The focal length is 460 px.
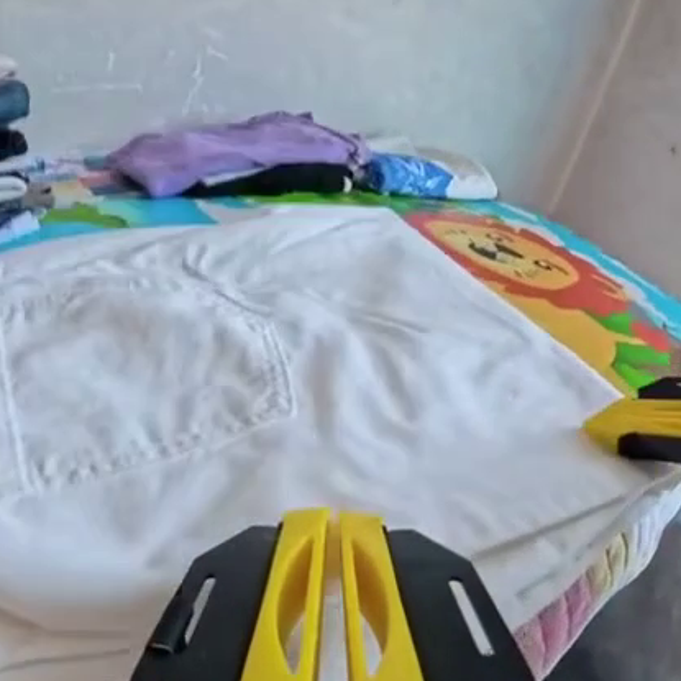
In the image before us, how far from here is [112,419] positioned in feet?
0.934

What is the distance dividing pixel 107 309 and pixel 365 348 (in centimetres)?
22.4

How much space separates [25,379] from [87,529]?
14.2cm

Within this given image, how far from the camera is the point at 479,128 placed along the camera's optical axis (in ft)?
5.670

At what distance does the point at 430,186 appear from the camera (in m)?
1.158

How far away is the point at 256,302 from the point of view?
440 millimetres

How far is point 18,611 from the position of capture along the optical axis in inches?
6.39

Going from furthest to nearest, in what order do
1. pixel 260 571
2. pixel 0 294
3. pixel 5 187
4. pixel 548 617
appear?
pixel 5 187
pixel 0 294
pixel 548 617
pixel 260 571

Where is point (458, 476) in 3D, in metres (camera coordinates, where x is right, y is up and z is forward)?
(0.083, -0.091, 0.305)

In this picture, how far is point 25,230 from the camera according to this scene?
60.5 cm

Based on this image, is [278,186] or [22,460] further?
[278,186]

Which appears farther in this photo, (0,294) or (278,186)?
(278,186)

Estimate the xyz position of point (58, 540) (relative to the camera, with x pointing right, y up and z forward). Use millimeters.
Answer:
(-151, -93, 201)

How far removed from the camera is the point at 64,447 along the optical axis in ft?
0.839

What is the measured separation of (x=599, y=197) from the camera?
6.736 ft

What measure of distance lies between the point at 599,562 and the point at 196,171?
85.5 cm

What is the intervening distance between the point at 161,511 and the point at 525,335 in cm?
43.3

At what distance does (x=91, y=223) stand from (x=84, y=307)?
370 millimetres

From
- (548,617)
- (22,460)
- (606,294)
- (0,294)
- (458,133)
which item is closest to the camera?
(22,460)

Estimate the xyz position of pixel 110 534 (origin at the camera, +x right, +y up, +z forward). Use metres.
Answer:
(-0.126, -0.095, 0.215)

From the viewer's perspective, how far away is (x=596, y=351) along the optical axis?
23.24 inches

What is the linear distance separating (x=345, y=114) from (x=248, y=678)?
1540 mm

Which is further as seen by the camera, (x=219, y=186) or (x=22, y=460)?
(x=219, y=186)
